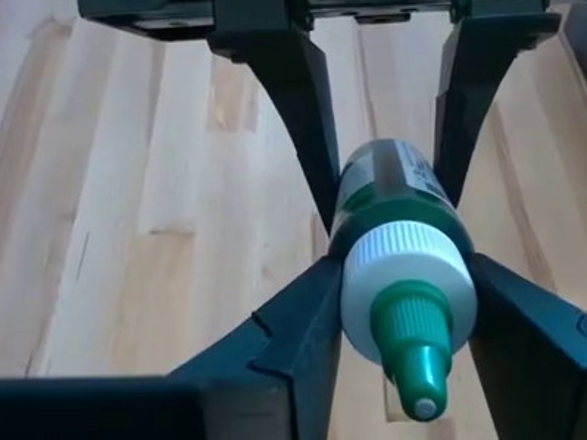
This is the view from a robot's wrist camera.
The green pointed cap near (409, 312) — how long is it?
About 0.024 m.
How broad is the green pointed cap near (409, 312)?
Around 0.012 m across.
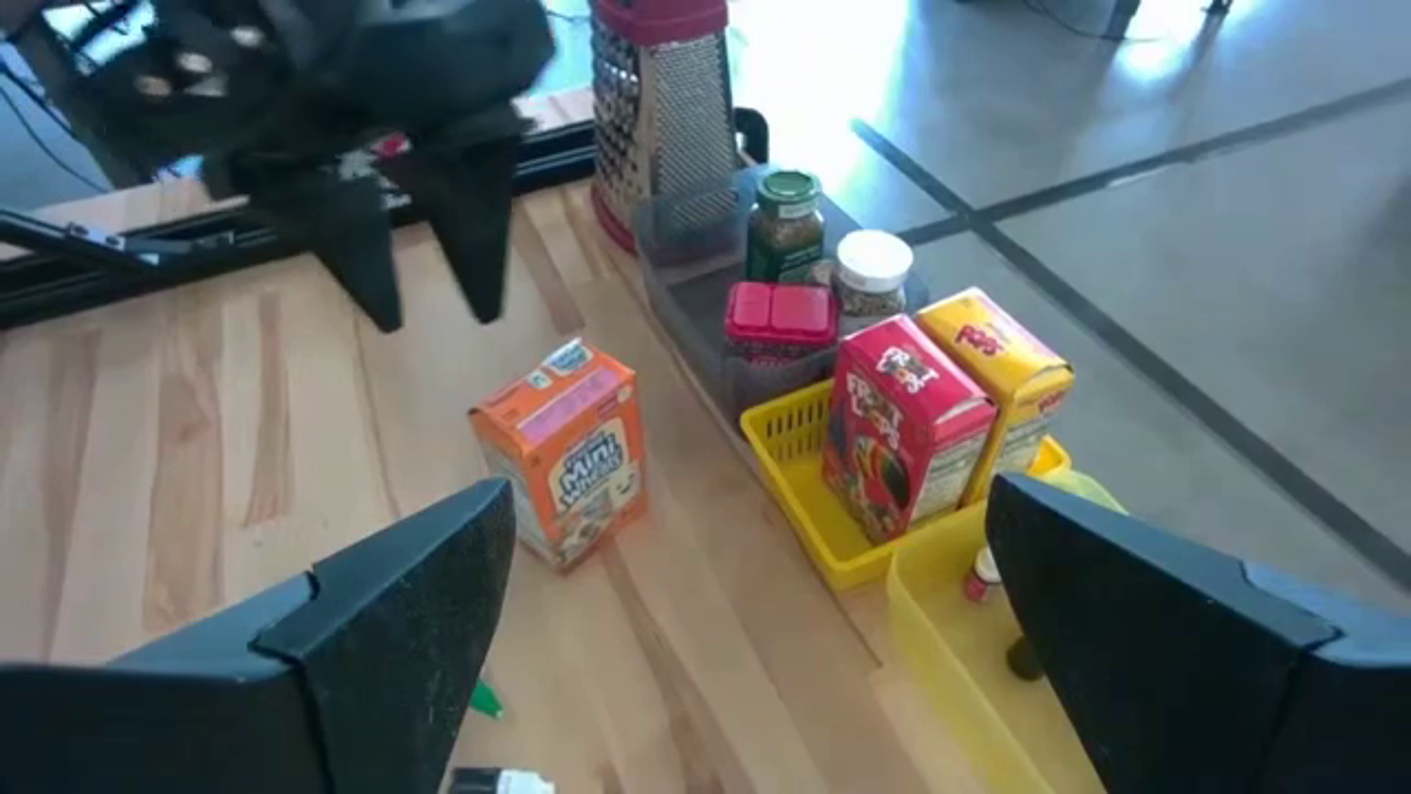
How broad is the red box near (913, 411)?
Around 0.090 m across.
